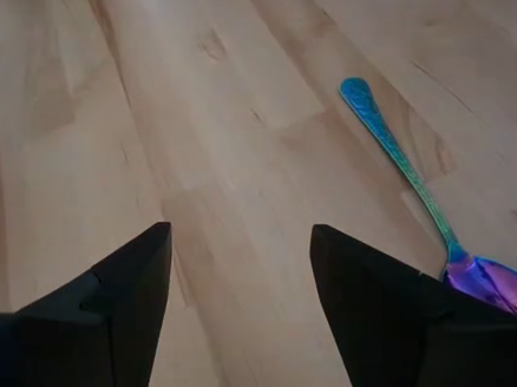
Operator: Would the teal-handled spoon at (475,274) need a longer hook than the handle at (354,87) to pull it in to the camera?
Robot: no
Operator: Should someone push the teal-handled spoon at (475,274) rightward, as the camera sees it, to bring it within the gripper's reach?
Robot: no
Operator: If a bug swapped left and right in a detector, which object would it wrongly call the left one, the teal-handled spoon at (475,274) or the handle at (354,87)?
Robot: the teal-handled spoon
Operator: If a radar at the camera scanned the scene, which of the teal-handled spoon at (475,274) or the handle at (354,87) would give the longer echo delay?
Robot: the handle
